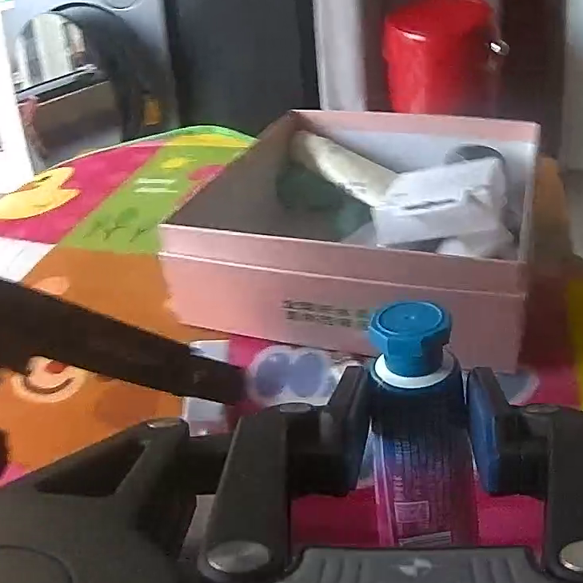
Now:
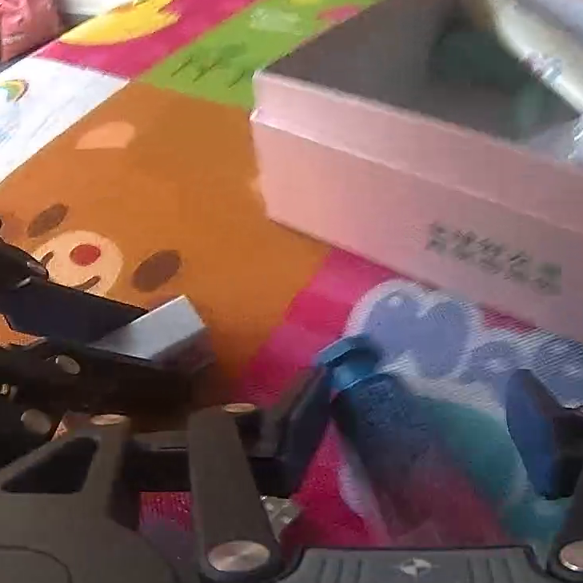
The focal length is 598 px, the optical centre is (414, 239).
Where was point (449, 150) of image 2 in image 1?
[287, 252]
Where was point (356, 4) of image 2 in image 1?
[217, 163]
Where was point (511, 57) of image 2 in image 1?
[331, 184]
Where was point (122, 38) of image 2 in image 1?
[36, 212]
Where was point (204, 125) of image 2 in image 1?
[120, 270]
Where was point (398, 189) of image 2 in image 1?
[263, 283]
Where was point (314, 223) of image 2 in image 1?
[213, 320]
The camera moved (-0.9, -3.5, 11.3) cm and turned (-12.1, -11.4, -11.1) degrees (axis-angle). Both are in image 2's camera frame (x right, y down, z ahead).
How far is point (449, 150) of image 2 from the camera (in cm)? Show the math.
In image 1: (287, 252)
Lens distortion: small
Corrected for the turn = (287, 252) rotated by (12.1, 11.4, 11.1) degrees = (418, 112)
Parallax in y = 112 − 150 = -38 px
Pixels from centre = 112 − 239 = -127 px
Depth = (focal length × move down − pixels from centre × move ahead) / parallax = (598 × (-3.5) − (-127) × 11.3) / (-38) = (-2093 − (-1435.1)) / (-38) = -657.9 / (-38) = 17.3 cm
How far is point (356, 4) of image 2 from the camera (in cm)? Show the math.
In image 1: (217, 163)
Lens distortion: too large to triangulate
Depth by eye ≈ 42.8 cm
